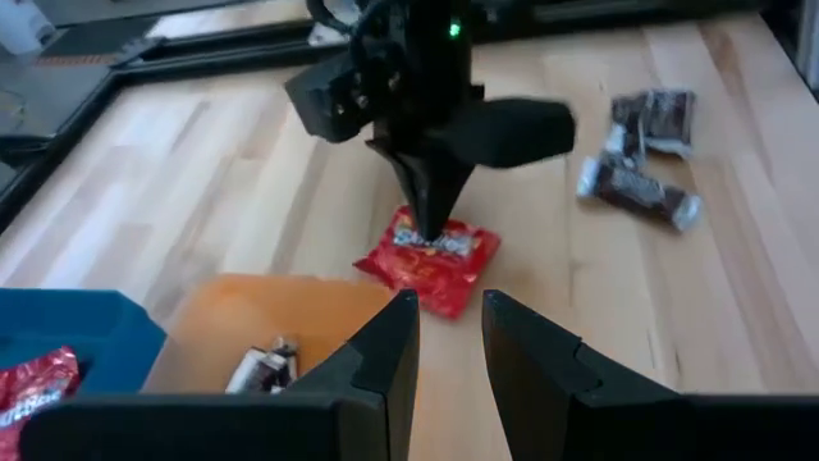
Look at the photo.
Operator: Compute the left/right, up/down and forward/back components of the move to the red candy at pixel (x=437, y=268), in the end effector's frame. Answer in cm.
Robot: right 0.6, down 6.4 and forward 16.4
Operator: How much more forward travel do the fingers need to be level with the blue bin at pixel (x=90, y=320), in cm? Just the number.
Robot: 14.8
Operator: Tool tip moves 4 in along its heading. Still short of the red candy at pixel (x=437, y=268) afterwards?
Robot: Yep.
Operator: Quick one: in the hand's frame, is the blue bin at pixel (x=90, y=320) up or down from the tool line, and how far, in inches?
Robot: down 3.8
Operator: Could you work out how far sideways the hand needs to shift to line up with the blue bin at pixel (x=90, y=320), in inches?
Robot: left 9.2
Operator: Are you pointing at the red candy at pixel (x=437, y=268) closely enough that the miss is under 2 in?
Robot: Nope.
